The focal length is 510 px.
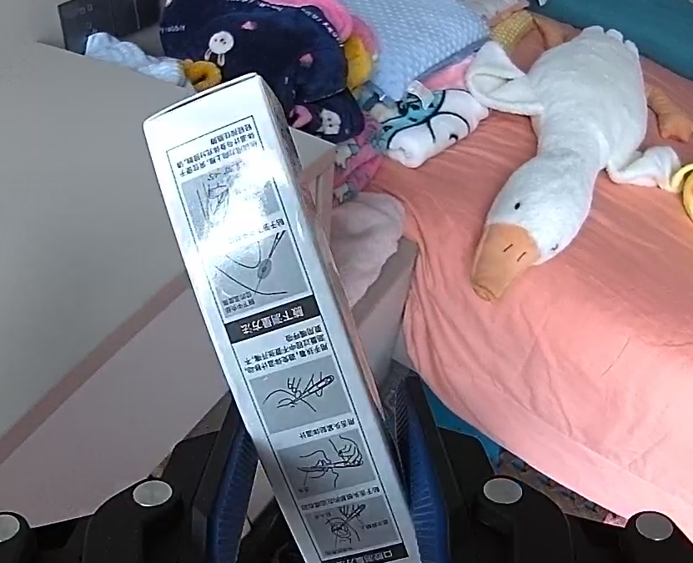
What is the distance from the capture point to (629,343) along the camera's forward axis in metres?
0.679

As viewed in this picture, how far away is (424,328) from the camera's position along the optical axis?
863mm

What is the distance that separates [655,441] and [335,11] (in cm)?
84.0

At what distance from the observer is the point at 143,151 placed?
377 millimetres

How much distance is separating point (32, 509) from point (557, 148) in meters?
0.847

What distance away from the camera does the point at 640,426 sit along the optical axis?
0.721 metres

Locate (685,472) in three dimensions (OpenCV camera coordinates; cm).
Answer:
(59.2, 33.5, 70.5)

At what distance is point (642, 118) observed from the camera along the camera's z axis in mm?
883

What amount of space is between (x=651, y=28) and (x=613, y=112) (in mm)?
897

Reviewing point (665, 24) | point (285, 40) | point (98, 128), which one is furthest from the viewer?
point (665, 24)

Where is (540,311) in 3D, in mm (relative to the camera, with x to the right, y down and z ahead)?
(290, 46, 727)

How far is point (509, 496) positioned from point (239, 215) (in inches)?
2.71

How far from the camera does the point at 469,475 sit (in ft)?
0.282

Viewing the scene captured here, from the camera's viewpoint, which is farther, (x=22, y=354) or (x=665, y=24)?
(x=665, y=24)

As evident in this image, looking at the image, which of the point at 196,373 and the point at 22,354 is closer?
the point at 22,354

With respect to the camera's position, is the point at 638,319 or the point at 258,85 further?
the point at 638,319

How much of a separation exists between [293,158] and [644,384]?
0.767 m

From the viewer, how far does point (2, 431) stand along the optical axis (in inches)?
8.50

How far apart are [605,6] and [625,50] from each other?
0.625 metres

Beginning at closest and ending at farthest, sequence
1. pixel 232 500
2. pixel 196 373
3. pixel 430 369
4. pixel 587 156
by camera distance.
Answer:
pixel 232 500, pixel 196 373, pixel 587 156, pixel 430 369

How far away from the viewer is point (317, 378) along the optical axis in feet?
0.314

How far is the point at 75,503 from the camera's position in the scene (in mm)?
293

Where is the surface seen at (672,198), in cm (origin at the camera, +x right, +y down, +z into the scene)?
(66.0, -16.1, 87.7)
